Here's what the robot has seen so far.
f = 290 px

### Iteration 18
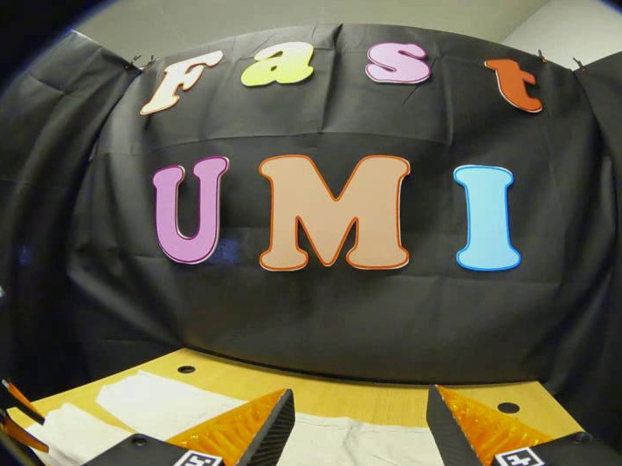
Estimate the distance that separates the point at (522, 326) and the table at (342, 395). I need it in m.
0.473m
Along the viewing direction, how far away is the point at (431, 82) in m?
0.621m
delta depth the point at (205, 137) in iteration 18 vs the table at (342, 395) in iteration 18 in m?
0.181m

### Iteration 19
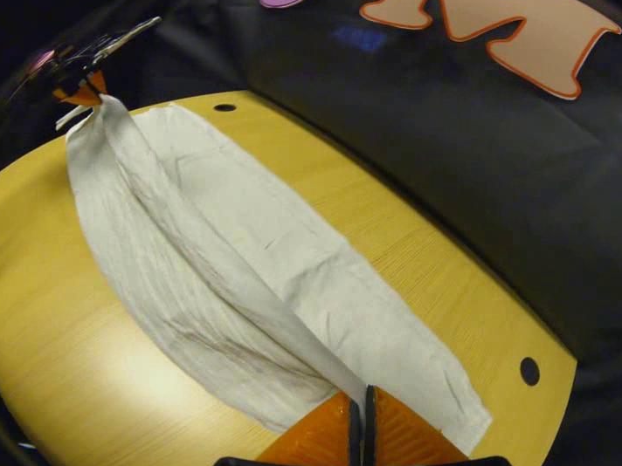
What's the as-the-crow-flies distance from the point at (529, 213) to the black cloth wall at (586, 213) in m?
0.090m
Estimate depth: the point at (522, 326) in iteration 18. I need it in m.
0.485m
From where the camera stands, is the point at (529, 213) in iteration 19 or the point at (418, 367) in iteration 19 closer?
The point at (418, 367) in iteration 19
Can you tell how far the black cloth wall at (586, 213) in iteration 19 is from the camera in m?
0.238m
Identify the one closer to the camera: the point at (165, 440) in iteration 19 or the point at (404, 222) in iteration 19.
The point at (165, 440) in iteration 19
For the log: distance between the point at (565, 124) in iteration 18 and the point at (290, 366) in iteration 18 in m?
1.148m
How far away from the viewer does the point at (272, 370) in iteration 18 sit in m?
0.660m
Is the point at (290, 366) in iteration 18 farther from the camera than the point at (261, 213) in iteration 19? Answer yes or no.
Yes
